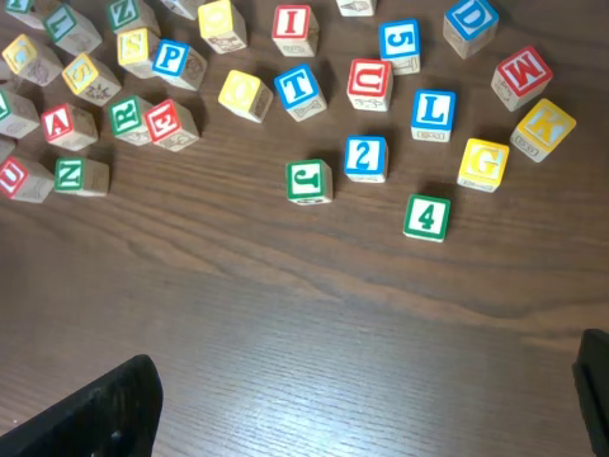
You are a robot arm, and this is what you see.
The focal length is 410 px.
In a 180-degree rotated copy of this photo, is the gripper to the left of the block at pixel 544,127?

No

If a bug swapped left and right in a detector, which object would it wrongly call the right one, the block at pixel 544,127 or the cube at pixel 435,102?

The cube

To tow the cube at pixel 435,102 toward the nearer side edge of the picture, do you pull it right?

Yes

